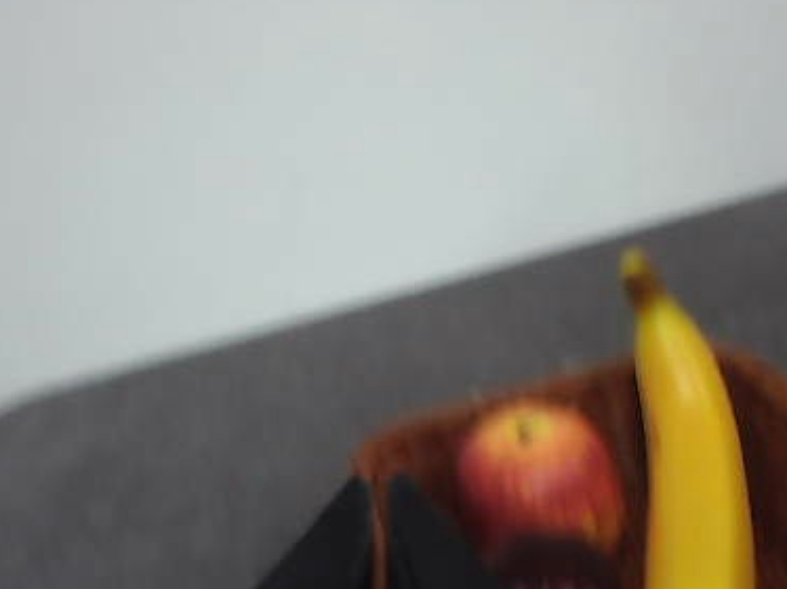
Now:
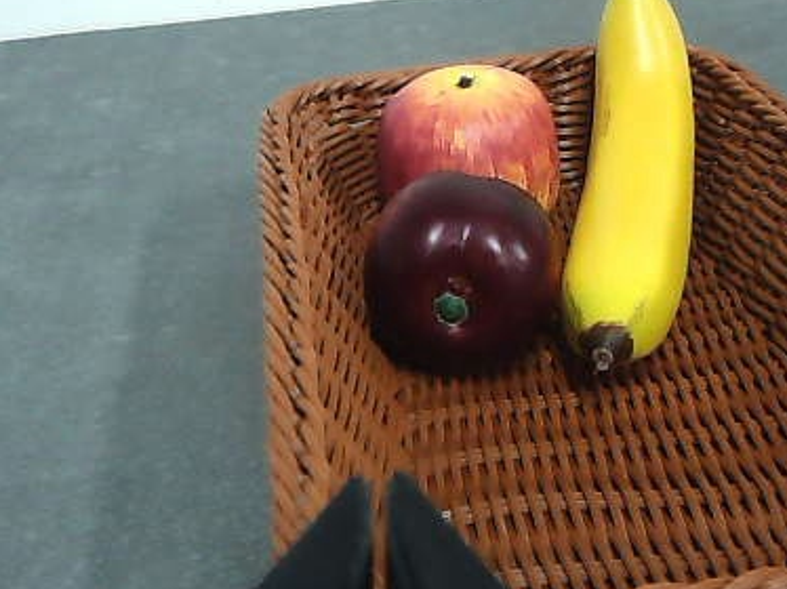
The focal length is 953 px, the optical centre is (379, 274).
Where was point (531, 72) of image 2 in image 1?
[580, 399]
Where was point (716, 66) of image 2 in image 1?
[751, 371]
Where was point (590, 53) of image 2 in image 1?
[630, 372]
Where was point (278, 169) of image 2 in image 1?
hidden
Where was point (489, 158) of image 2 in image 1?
[556, 508]
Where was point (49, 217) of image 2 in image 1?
[169, 570]
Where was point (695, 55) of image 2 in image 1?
[729, 363]
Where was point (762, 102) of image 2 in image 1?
out of view
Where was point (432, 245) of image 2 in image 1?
out of view
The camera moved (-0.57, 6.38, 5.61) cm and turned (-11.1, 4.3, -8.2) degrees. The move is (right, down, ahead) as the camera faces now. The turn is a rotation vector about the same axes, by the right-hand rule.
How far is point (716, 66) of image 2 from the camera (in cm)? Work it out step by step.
In image 1: (751, 371)
Lens distortion: small
With the camera's turn undone = (751, 371) rotated by (11.1, -4.3, 8.2) degrees = (665, 232)
Shift in y = 232 − 66 = 166 px
Pixels from centre = 232 − 274 = -42 px
Depth = (focal length × move down − pixels from centre × move ahead) / shift = (953 × 6.38 − (-42) × 5.61) / 166 = (6080.14 − (-235.62)) / 166 = 6315.76 / 166 = 38.0 cm
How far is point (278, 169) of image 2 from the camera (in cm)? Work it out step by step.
In image 1: hidden, so can't triangulate
Depth ≈ 34.0 cm
